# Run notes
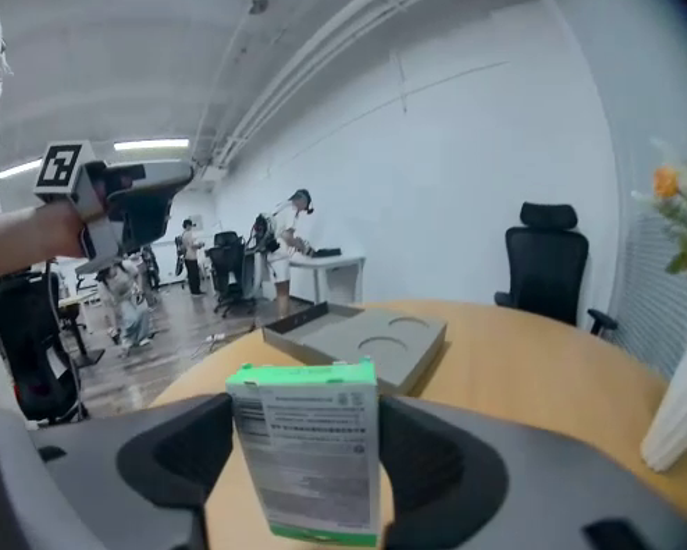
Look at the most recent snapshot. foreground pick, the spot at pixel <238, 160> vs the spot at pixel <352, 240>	The spot at pixel <352, 240>.
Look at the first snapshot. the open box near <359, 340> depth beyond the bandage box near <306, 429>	0.28 m.
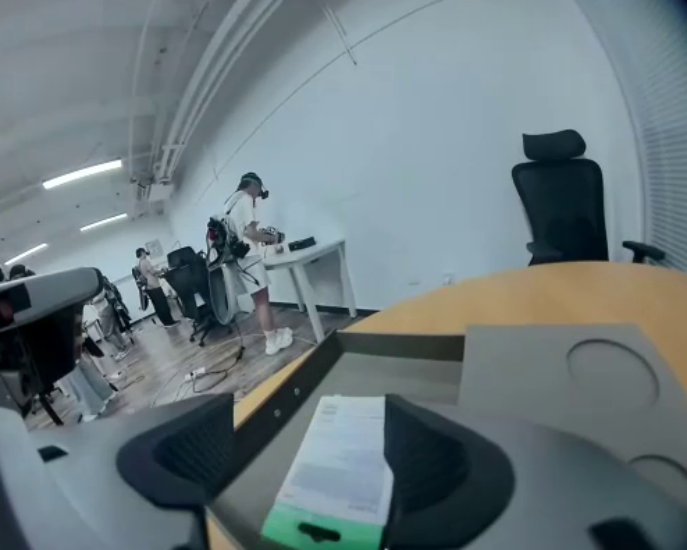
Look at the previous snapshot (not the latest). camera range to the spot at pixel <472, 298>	1.42 m.
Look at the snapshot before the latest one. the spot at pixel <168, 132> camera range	2.68 m.
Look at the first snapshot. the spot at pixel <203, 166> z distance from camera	3.58 m.
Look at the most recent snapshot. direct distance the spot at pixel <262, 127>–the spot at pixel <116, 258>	4.93 m.
